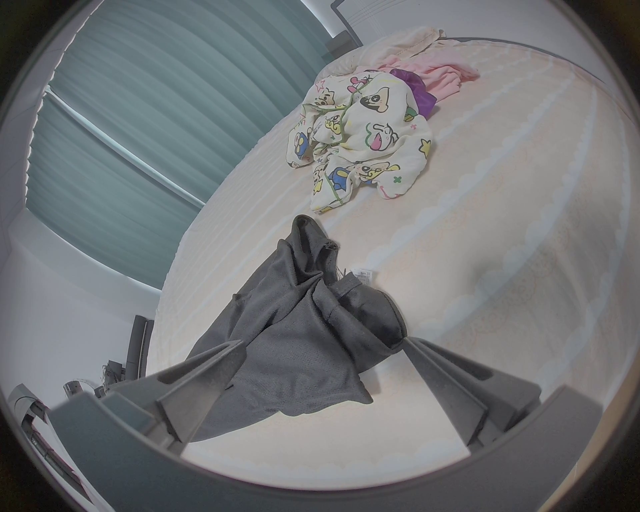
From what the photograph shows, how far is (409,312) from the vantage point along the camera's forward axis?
11.8cm

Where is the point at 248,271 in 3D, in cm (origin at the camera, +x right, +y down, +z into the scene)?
(-12.1, 2.6, 28.0)

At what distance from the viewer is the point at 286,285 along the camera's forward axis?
0.518 ft

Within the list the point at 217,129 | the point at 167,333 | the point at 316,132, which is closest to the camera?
the point at 316,132

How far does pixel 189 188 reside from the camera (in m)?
1.269

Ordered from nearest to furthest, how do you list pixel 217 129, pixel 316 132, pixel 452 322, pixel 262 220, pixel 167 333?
pixel 452 322 → pixel 316 132 → pixel 262 220 → pixel 167 333 → pixel 217 129

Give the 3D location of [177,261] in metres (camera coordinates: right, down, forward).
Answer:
(-0.893, 0.034, 0.899)

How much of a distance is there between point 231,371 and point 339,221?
17.8cm

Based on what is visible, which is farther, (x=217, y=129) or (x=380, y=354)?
(x=217, y=129)

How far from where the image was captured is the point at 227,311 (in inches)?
9.08

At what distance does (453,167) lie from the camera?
13.9cm

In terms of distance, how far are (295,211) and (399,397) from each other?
10.30 inches

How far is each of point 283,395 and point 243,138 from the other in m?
1.612

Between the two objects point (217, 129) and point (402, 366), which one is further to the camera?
point (217, 129)

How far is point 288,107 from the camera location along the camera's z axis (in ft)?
3.641

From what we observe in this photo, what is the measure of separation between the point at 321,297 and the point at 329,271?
0.046 metres

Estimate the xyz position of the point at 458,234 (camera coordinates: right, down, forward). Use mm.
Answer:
(112, -17, 117)

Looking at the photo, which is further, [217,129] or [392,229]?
[217,129]

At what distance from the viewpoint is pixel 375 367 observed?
0.111 m

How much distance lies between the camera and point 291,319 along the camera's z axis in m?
0.149

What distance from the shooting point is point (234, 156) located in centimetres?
124.5

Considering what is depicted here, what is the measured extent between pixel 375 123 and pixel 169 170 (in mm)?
1727

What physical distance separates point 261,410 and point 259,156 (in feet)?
2.723
